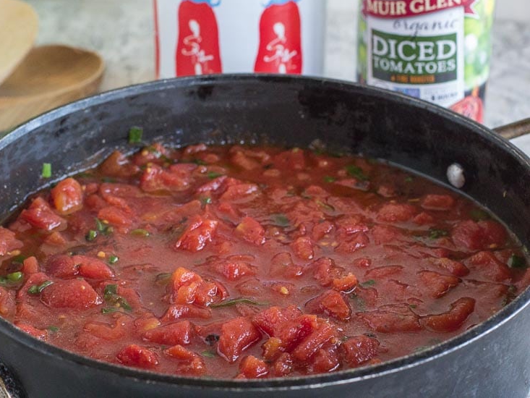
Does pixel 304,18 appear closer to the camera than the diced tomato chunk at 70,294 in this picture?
no
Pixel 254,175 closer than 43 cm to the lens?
no
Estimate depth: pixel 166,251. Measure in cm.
61.2 cm
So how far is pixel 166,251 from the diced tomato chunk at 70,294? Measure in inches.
2.3 in
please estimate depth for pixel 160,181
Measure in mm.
677 mm
